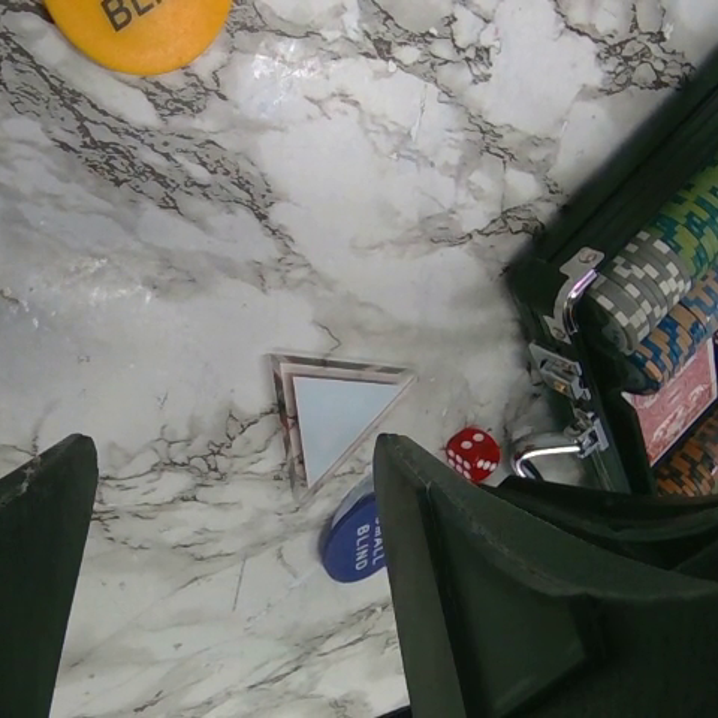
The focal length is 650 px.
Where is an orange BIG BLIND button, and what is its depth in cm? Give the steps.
Position in the image: (142, 36)
Edges: (66, 37), (214, 37)
Apparent size = 214 - 66 = 148 px
True size ≈ 3.6 cm
Depth = focal length · true size / apparent size = 650 · 3.6 / 148 = 15.8 cm
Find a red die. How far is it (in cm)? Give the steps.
Position in the image: (471, 452)
Edges: (454, 435), (491, 472)
Apparent size = √((491 - 454)² + (472 - 435)²) = 52 px
True size ≈ 2.3 cm
Depth = focal length · true size / apparent size = 650 · 2.3 / 52 = 28.7 cm
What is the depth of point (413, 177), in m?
0.220
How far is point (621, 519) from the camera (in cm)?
26.5
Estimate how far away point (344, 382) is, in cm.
24.0
